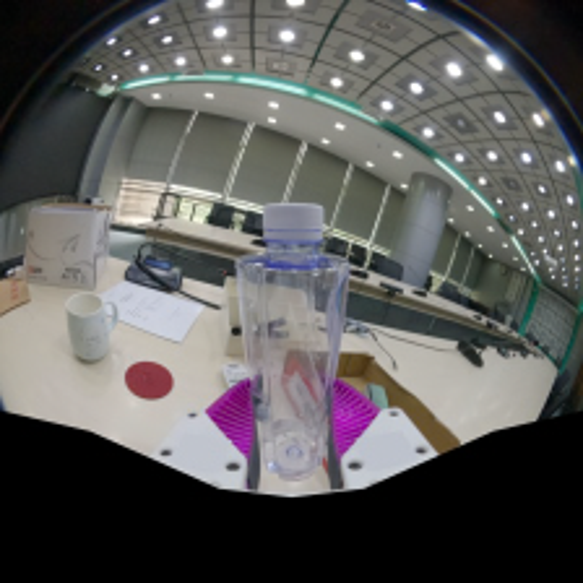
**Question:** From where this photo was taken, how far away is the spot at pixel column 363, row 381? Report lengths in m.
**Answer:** 0.508 meters

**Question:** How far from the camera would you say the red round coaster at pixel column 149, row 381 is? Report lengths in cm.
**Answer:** 30.1 centimeters

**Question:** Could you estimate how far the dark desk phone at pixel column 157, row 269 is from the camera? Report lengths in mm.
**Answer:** 646 millimeters

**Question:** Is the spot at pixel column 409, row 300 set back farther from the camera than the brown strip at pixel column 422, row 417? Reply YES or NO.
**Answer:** YES

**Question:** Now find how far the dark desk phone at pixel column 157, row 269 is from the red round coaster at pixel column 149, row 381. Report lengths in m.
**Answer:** 0.457 meters

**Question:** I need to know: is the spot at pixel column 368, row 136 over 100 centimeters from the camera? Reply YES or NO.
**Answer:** YES

